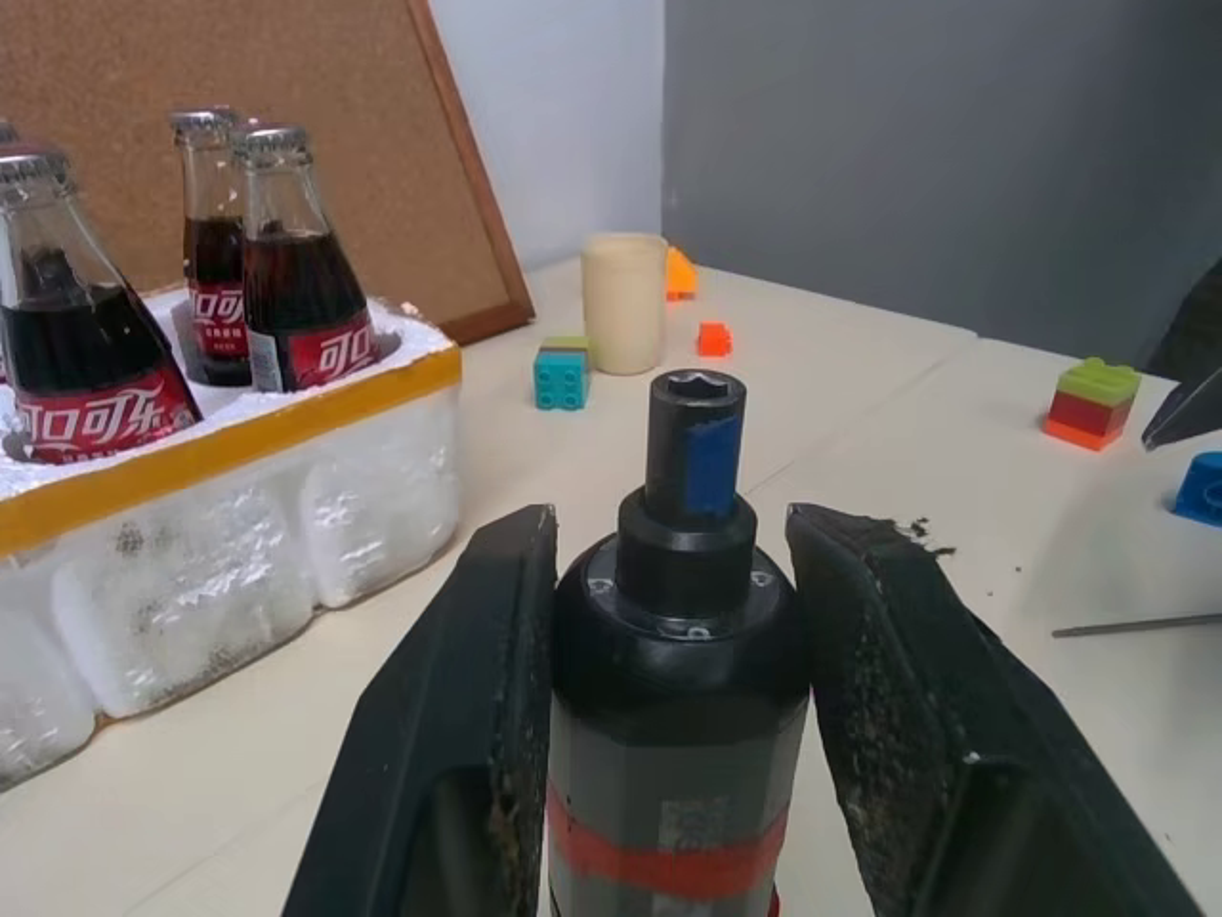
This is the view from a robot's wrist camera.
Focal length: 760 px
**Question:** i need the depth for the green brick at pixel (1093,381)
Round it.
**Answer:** 42cm

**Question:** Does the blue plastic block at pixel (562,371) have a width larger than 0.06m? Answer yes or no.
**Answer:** no

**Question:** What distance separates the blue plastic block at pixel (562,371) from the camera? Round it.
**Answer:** 48cm

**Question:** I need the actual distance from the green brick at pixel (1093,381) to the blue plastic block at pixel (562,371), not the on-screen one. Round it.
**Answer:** 31cm

